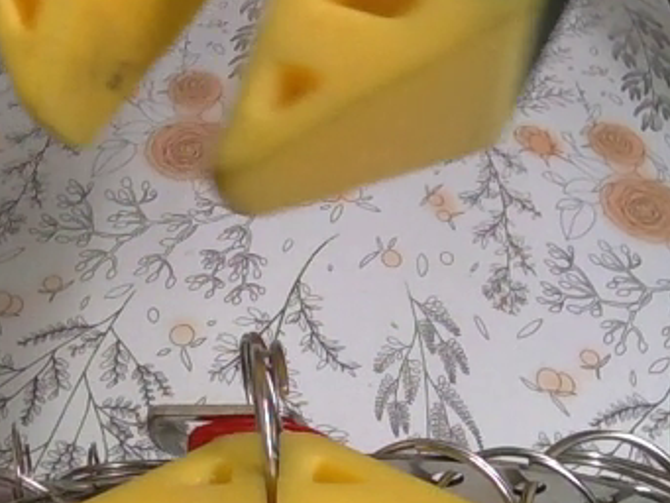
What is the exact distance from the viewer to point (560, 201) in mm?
346

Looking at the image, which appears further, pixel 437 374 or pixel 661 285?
pixel 661 285

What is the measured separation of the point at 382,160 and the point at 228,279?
0.21 metres

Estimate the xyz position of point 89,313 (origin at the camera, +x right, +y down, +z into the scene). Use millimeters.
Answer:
(-91, 23, 279)

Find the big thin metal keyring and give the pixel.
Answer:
(268, 407)

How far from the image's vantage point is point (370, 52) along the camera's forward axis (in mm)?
74

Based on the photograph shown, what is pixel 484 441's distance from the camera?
0.883 feet

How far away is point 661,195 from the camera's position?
0.36 meters

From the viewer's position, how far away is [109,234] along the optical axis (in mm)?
302

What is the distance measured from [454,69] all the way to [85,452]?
0.21 meters

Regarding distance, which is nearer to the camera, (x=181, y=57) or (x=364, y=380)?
(x=364, y=380)

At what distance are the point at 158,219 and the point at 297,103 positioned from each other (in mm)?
244

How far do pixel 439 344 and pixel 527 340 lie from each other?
3.4 cm

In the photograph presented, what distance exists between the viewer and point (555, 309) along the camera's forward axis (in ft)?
1.01

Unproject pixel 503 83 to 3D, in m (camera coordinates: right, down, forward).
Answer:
(0.018, -0.018, 0.083)

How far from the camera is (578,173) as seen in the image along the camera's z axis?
35.8cm

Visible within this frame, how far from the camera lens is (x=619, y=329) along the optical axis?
306mm

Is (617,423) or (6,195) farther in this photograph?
(6,195)
